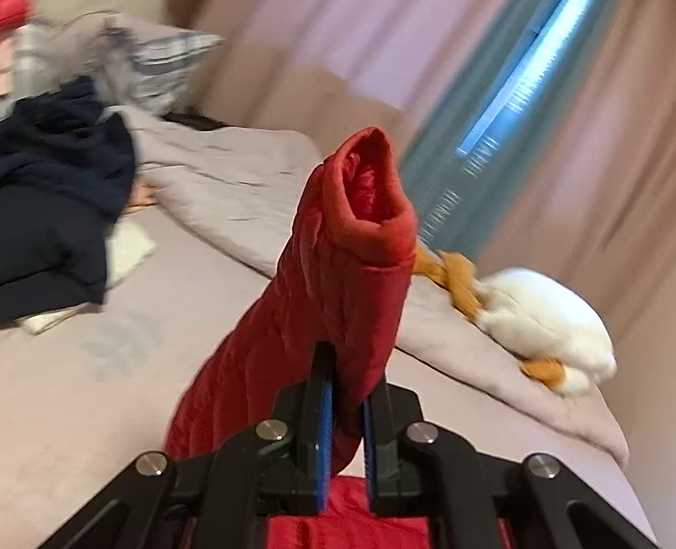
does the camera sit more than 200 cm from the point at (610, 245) No.
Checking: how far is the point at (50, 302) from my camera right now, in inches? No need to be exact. 15
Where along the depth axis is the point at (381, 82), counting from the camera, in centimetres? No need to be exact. 131
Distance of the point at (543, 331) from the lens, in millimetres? 888
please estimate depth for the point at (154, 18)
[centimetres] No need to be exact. 110
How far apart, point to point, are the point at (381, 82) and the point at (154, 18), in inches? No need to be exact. 36
